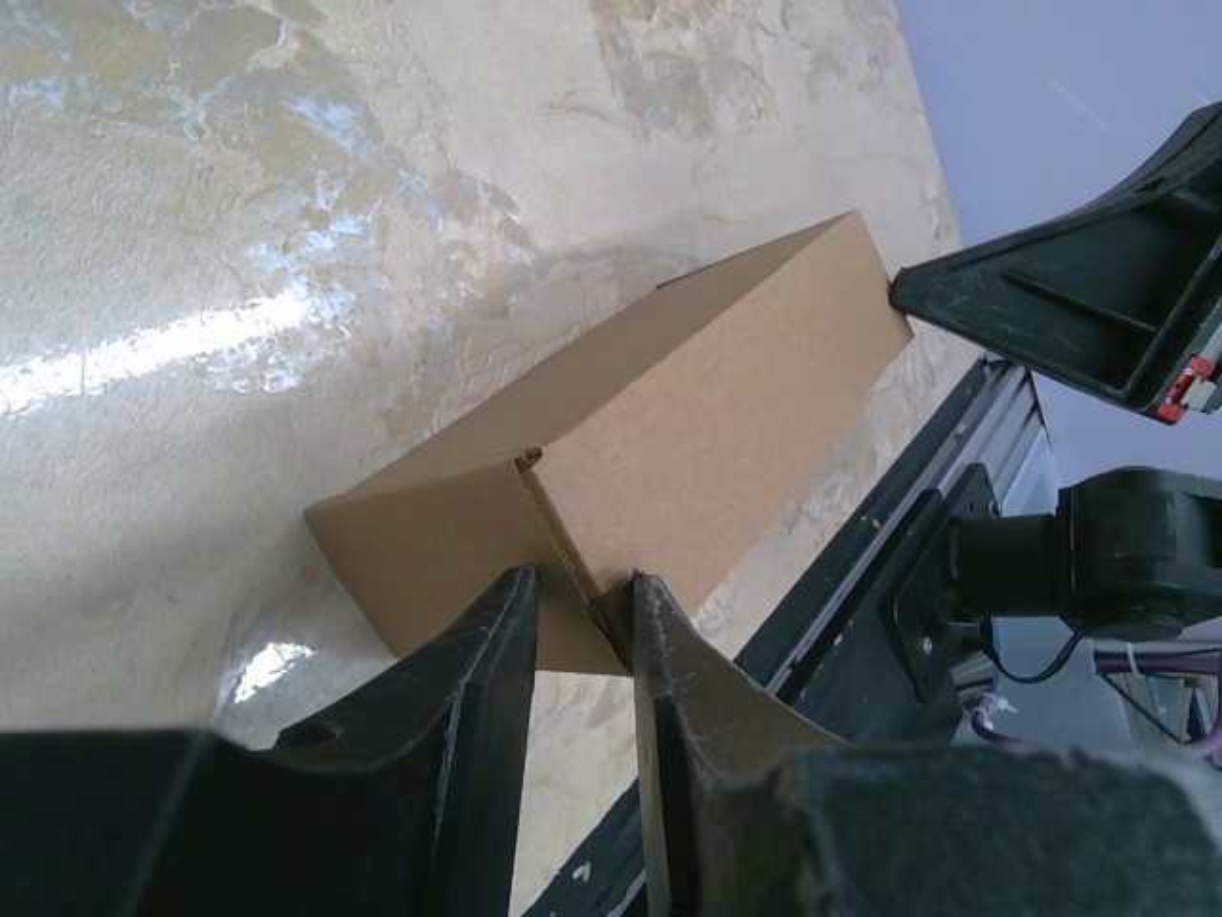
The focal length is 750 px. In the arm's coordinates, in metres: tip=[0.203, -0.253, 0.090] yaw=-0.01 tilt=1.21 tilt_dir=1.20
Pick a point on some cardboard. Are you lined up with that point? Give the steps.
Cardboard: at (655, 444)
Where the gripper would land if it went straight down: (582, 587)
Gap right in the picture ~ 0.013 m
Gap up in the picture ~ 0.030 m
Picture right, in the arm's axes = (cos(yaw), sin(yaw)) = (cos(-0.01), sin(-0.01)) = (1.000, -0.010)
Picture up, in the arm's axes = (-sin(yaw), cos(yaw)) = (0.010, 1.000)
Move = gap right * picture right + gap up * picture up = 0.013 * (1.000, -0.010) + 0.030 * (0.010, 1.000) = (0.013, 0.030) m
Goal = tip + move = (0.203, -0.253) + (0.013, 0.030) = (0.216, -0.223) m
Distance to move = sqrt(0.013**2 + 0.030**2) = 0.033 m
Lined up (within 0.02 m)? 0.033 >= 0.02, so no
